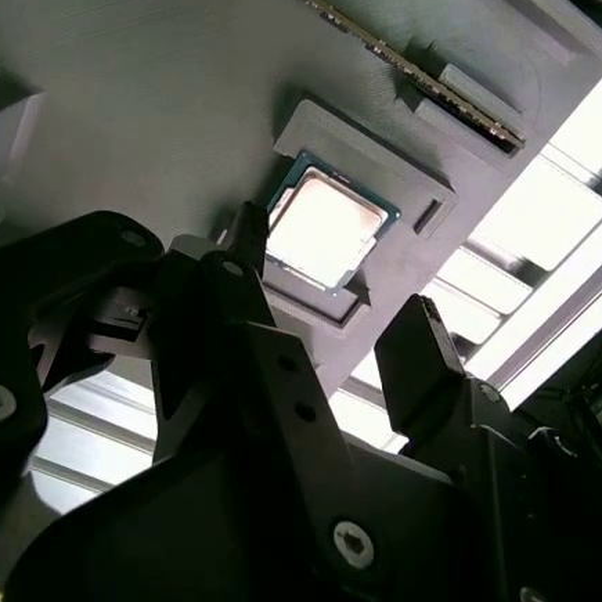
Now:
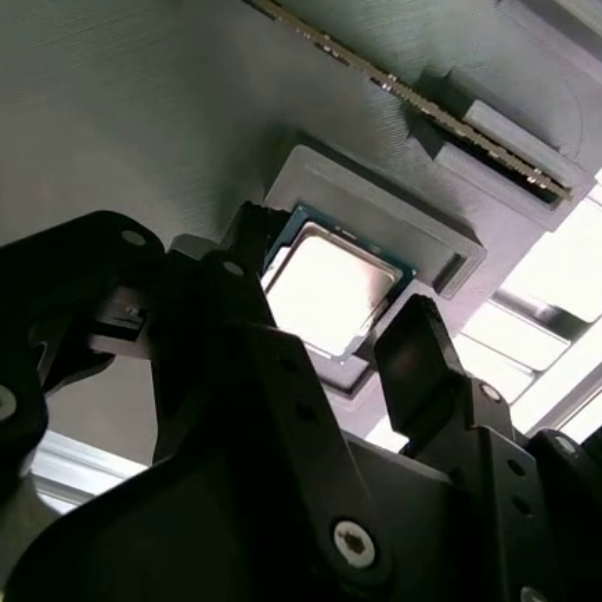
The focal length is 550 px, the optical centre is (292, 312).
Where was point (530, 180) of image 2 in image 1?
[492, 132]
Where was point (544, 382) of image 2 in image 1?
[510, 325]
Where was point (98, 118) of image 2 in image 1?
[137, 73]
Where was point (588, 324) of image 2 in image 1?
[549, 272]
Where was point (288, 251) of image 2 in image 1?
[292, 191]
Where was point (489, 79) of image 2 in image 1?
[464, 52]
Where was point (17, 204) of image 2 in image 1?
[62, 146]
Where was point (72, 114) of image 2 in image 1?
[115, 68]
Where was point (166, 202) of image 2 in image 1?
[190, 148]
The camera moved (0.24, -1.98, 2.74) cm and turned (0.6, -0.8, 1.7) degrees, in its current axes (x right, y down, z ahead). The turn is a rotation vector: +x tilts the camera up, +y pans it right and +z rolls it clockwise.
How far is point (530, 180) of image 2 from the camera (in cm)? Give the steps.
Match in image 1: (492, 132)
Lens distortion: small
Without the rotation = (492, 132) rotated by (-0.6, 0.8, -1.7) degrees = (495, 131)
Disparity in y = 131 - 180 = -49 px
Pixels from centre = 131 - 312 = -181 px
Depth = (focal length · move down - pixels from centre · move ahead) / disparity = (550 · (-1.98) - (-181) · 2.74) / (-49) = (-1089 - (-495.94)) / (-49) = -593.06 / (-49) = 12.1 cm
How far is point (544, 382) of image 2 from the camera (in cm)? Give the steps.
Match in image 1: (510, 325)
Lens distortion: small
Without the rotation = (510, 325) rotated by (-0.6, 0.8, -1.7) degrees = (519, 324)
Disparity in y = 324 - 382 = -58 px
Pixels from centre = 324 - 312 = 12 px
Depth = (focal length · move down - pixels from centre · move ahead) / disparity = (550 · (-1.98) - 12 · 2.74) / (-58) = (-1089 - 32.88) / (-58) = -1121.88 / (-58) = 19.3 cm
